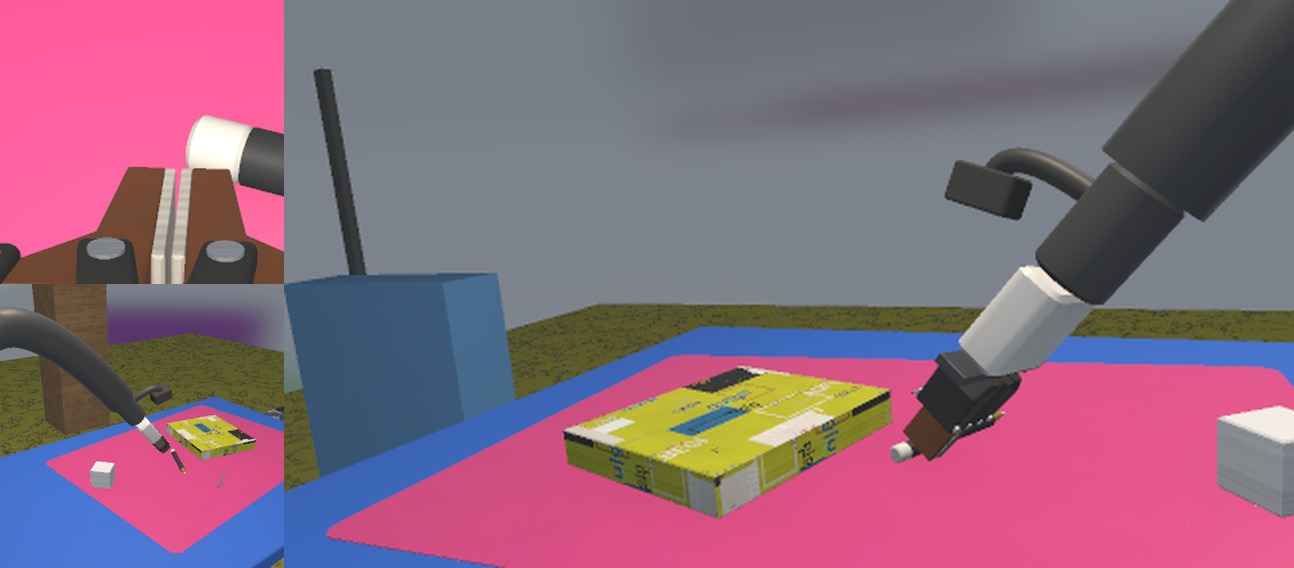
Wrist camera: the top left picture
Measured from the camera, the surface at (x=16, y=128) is 16.9 cm away.
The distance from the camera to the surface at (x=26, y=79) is 17.2 cm.
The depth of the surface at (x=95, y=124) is 16.5 cm.
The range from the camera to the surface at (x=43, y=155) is 16.5 cm.
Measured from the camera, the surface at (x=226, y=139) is 14.5 cm away.
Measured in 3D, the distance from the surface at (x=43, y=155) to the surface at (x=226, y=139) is 3.9 cm.
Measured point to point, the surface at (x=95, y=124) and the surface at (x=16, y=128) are 1.6 cm apart.
